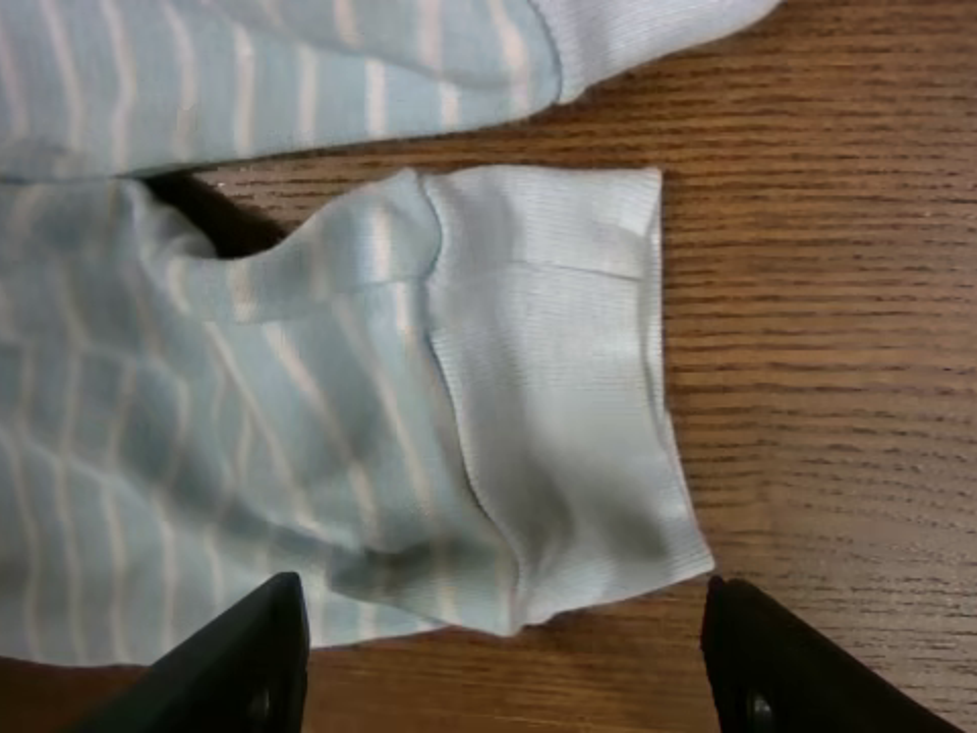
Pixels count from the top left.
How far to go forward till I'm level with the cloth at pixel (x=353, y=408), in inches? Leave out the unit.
1
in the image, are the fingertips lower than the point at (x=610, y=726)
no
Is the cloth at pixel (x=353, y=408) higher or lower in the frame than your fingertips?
higher
